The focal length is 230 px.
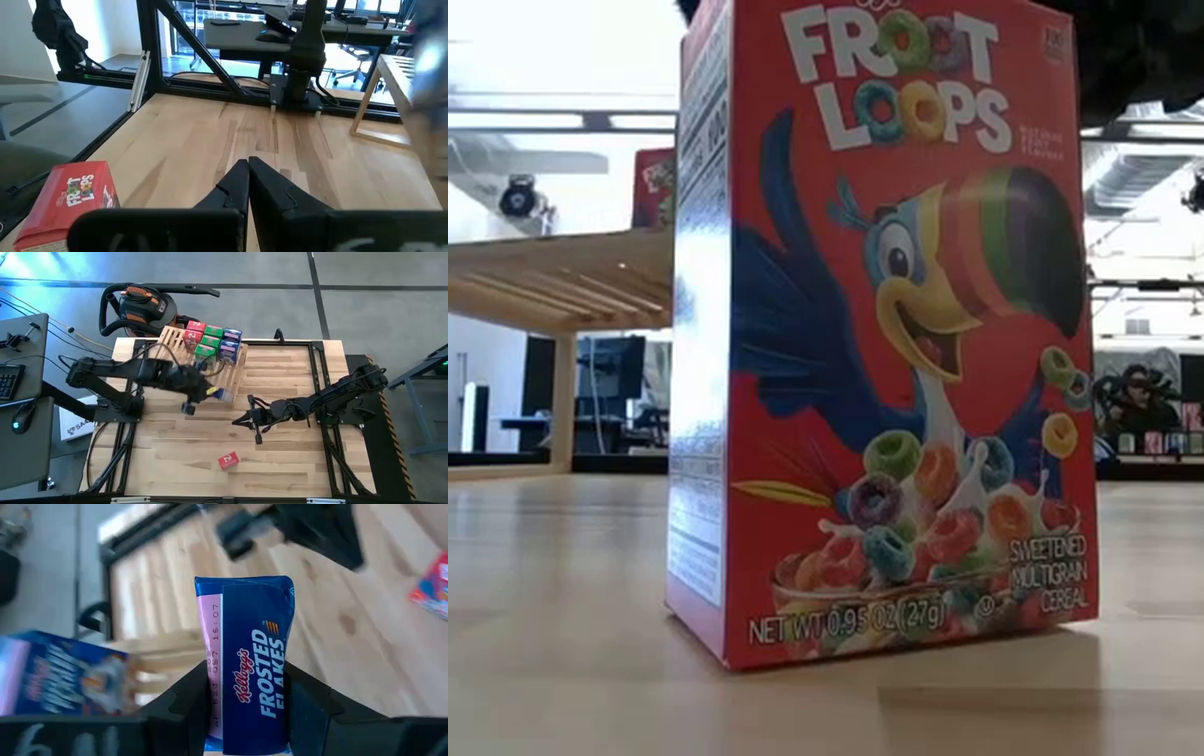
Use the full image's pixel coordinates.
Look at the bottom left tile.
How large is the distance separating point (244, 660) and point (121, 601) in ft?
1.807

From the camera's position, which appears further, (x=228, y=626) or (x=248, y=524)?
(x=248, y=524)

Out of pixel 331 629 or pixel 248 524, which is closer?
pixel 248 524

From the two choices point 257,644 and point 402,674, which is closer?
point 257,644

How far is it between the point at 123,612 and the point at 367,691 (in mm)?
515

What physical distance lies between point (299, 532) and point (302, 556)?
0.698 feet

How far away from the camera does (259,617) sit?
8.5 cm

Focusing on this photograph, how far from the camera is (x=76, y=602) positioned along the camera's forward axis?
2.041 metres

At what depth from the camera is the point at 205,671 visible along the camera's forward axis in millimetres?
89

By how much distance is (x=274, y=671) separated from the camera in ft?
0.274

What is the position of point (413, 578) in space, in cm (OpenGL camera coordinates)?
(26.9, 7.7, -32.1)

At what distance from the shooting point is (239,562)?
0.451 m

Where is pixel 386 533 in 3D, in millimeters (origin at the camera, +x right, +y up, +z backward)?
(253, 155, -353)

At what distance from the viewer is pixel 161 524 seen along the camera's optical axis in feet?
1.834

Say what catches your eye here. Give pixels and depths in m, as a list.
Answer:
- blue-and-white cereal box (249, 658): 0.083 m

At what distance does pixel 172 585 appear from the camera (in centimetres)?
50.7

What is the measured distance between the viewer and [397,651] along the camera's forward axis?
1.001 ft

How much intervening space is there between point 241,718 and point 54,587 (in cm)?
282.7
